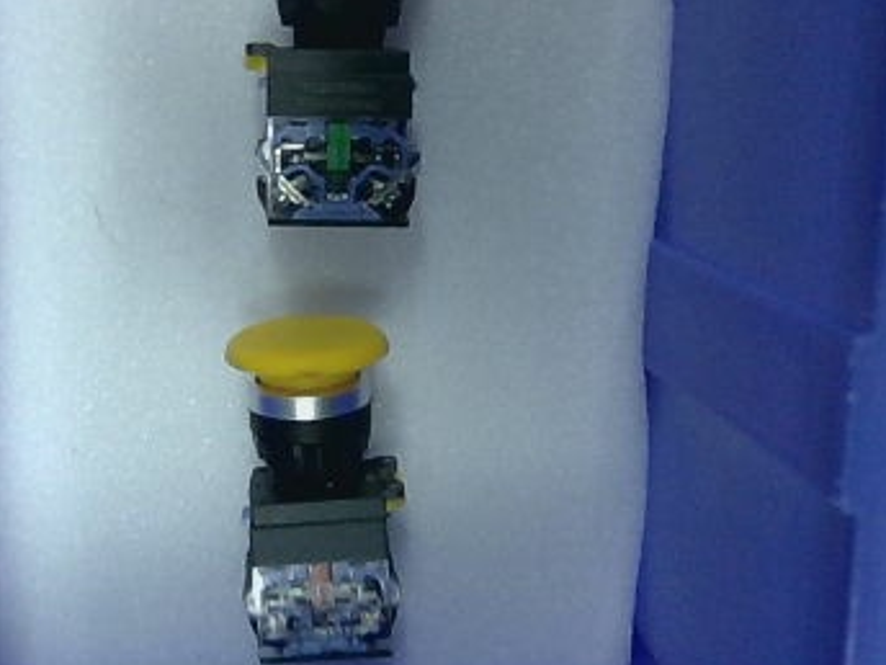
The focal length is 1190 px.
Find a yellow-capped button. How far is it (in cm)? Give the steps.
Position in the image: (315, 354)
Edge pixels: (227, 354), (385, 354)
Apparent size = 385 − 227 = 158 px
Physical size ≈ 3.8 cm
Distance from the camera = focal length × physical size / apparent size = 1190 × 3.8 / 158 = 28.6 cm
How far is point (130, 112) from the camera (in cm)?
29.6
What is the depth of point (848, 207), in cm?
20.1
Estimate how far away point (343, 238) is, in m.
0.30
